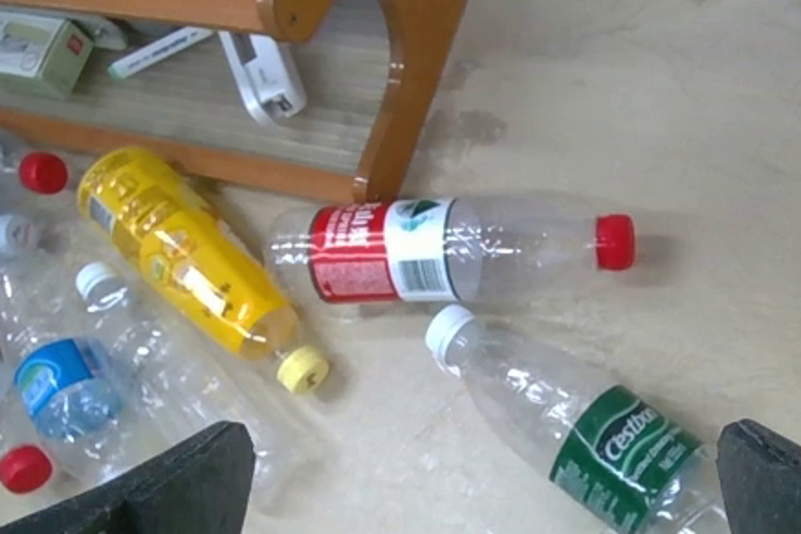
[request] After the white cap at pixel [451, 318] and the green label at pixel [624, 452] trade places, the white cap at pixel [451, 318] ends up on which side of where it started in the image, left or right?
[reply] right
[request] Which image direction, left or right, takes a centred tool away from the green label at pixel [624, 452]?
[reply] left
